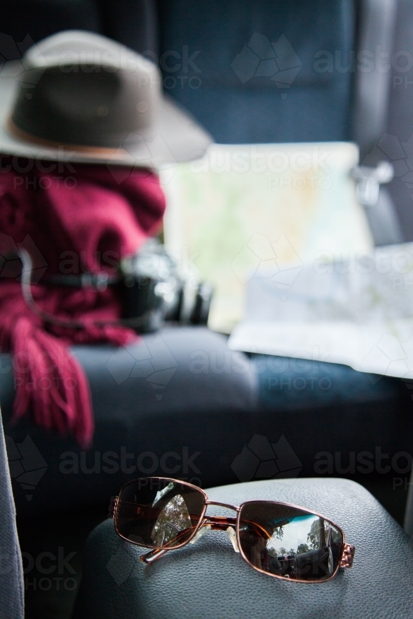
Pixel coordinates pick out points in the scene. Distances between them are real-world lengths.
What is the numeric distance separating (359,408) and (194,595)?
0.48m

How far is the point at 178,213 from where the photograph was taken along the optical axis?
100cm

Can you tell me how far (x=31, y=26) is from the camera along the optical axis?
0.83 m

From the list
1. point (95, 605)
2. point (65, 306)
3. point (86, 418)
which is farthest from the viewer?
point (65, 306)

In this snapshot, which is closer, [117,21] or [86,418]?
[86,418]

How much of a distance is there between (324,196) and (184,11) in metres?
0.45

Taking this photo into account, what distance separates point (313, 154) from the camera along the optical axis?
98 centimetres

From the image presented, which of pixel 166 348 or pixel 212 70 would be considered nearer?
pixel 166 348

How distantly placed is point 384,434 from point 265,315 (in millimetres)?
294

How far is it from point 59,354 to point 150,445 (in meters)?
0.18

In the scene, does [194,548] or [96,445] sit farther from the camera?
[96,445]

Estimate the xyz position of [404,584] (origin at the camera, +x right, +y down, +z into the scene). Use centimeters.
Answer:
(12, 17, 30)

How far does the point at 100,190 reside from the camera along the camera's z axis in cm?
82

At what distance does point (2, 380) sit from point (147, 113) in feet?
1.72

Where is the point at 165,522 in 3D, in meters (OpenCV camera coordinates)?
(-0.03, 0.15, 0.33)

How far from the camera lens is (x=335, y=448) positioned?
2.34ft

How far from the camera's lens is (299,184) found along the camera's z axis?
101 centimetres

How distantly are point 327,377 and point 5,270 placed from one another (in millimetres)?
550

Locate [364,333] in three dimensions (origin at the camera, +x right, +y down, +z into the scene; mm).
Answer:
(263, 41, 791)

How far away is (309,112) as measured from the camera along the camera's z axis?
96cm

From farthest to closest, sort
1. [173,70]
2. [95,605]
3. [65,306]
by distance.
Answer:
[173,70] > [65,306] > [95,605]

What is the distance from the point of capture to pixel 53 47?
80 centimetres

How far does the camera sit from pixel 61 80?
2.59ft
